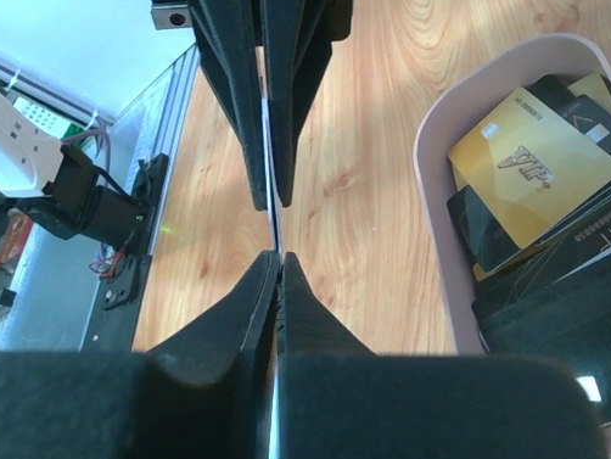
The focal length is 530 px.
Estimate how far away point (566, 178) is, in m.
0.234
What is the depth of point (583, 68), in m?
0.256
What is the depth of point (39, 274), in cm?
89.3
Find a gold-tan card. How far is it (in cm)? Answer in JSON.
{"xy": [531, 164], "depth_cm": 25.2}
